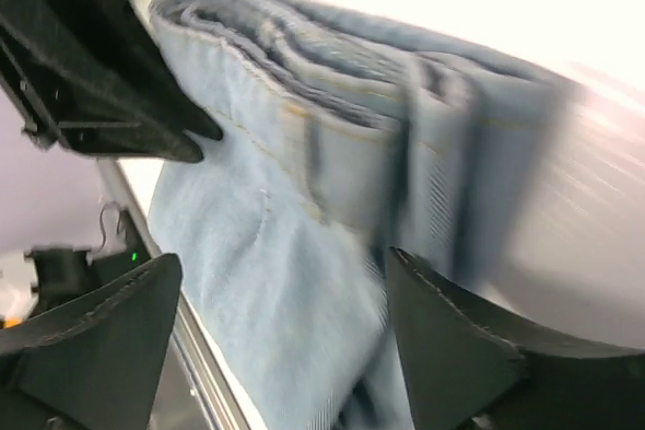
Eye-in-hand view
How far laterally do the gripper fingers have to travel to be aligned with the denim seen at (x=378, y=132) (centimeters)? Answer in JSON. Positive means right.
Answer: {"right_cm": 3.1}
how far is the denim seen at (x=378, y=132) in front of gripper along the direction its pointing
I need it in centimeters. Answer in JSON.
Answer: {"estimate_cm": 1.5}
